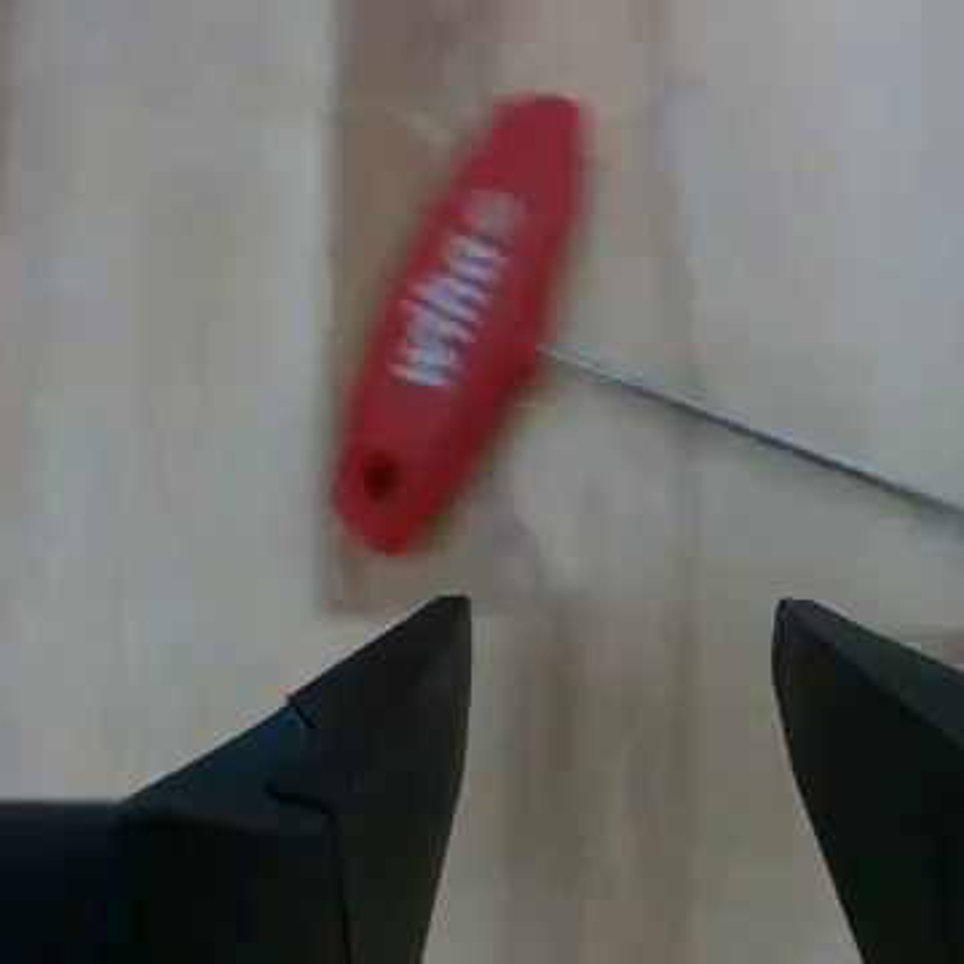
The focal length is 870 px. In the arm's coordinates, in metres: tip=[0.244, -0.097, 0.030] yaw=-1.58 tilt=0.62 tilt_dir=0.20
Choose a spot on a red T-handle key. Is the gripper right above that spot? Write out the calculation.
Red T-handle key: at (461, 322)
Where the gripper would land: (635, 655)
Error right in the image ≈ -0.023 m
Error up in the image ≈ 0.050 m
Image right, in the arm's axes = (cos(yaw), sin(yaw)) = (cos(-1.58), sin(-1.58)) = (-0.009, -1.000)
Image up, in the arm's axes = (-sin(yaw), cos(yaw)) = (1.000, -0.009)
Move = error right × image right + error up × image up = -0.023 × (-0.009, -1.000) + 0.050 × (1.000, -0.009) = (0.050, 0.023) m
Target = tip + move = (0.244, -0.097) + (0.050, 0.023) = (0.294, -0.074) m
Distance to move = √(0.050² + 0.023²) = 0.055 m
Lined up (within 0.02 m)? 0.055 ≥ 0.02, so no
